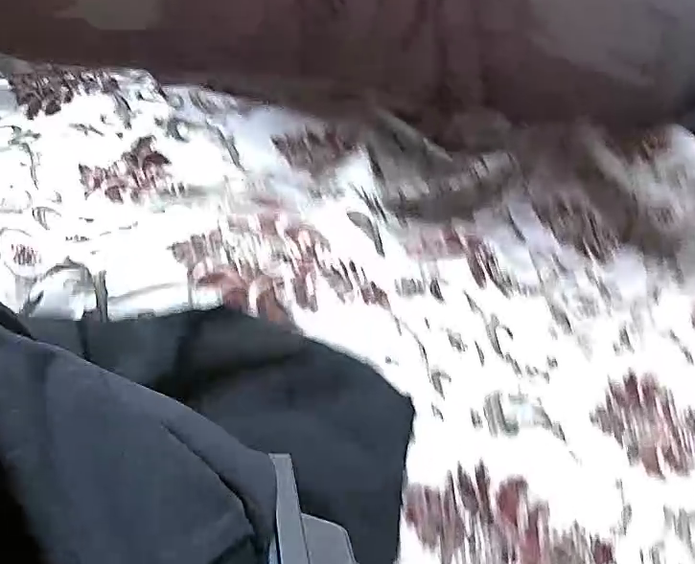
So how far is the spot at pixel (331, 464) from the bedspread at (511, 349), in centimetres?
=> 37.4 centimetres
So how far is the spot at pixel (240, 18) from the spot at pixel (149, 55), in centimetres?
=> 20.9 centimetres
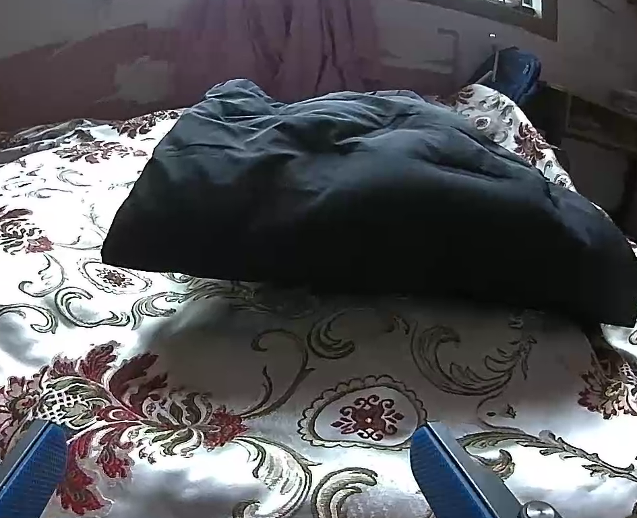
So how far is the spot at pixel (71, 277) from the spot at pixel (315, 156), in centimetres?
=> 25.7 centimetres
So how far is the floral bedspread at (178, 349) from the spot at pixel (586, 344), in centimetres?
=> 37.4 centimetres
